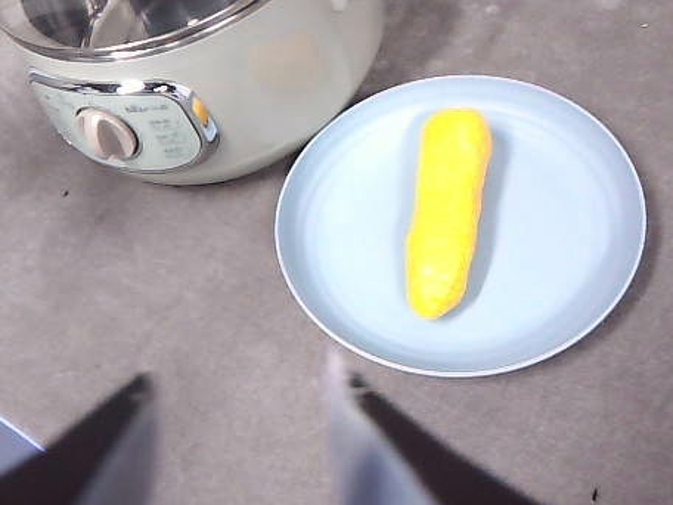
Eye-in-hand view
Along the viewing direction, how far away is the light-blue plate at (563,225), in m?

About 0.376 m.

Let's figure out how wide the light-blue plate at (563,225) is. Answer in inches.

About 7.8 in.

